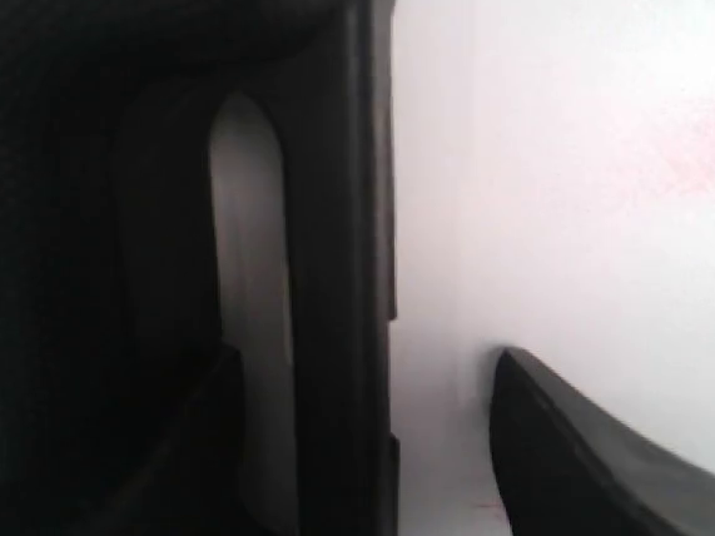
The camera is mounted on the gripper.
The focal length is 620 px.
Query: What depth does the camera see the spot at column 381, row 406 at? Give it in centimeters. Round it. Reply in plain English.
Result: The spot at column 381, row 406 sits 9 cm from the camera.
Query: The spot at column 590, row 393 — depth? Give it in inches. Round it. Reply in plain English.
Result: The spot at column 590, row 393 has a depth from the camera of 5 in.
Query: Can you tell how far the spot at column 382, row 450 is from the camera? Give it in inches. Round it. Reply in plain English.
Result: The distance from the camera to the spot at column 382, row 450 is 3 in.
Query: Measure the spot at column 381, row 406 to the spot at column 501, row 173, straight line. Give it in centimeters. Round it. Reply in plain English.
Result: In the real scene, the spot at column 381, row 406 and the spot at column 501, row 173 are separated by 5 cm, point to point.
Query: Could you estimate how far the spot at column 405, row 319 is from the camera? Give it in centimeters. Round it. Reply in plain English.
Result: Looking through the camera, the spot at column 405, row 319 is about 13 cm away.
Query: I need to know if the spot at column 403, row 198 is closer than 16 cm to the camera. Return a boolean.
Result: true
